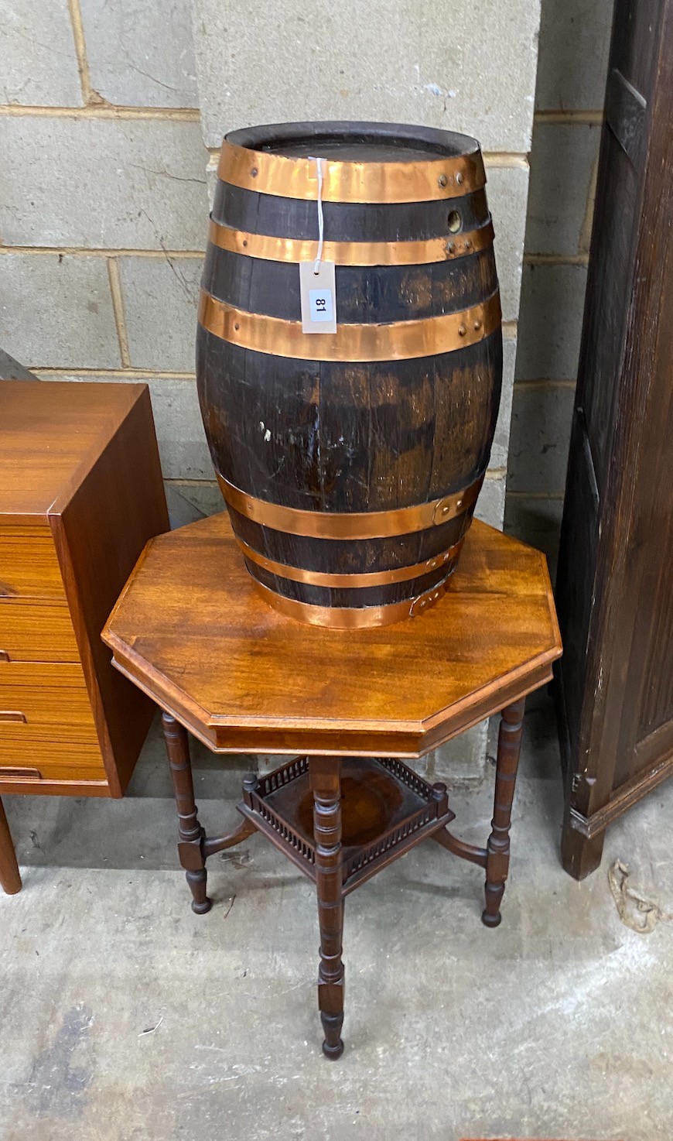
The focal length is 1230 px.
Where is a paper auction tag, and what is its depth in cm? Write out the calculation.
Pixel: (317, 296)
Edge pixels: (315, 262), (319, 332)
Apparent span = √((319 - 315)² + (332 - 262)²) = 70 px
True span ≈ 7.6 cm
Depth = focal length · true span / apparent span = 1230 · 7.6 / 70 = 133.5 cm
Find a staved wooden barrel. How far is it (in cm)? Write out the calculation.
Pixel: (358, 390)
Edge pixels: (348, 626), (351, 123)
Apparent span = √((351 - 348)² + (626 - 123)²) = 503 px
True span ≈ 56.9 cm
Depth = focal length · true span / apparent span = 1230 · 56.9 / 503 = 139.1 cm
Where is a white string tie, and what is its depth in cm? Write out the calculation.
Pixel: (319, 214)
Edge pixels: (317, 275), (319, 159)
Apparent span = √((319 - 317)² + (275 - 159)²) = 116 px
True span ≈ 12.2 cm
Depth = focal length · true span / apparent span = 1230 · 12.2 / 116 = 129.4 cm
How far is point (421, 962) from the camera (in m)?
1.895
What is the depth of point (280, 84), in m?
1.694
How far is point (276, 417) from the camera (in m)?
1.392
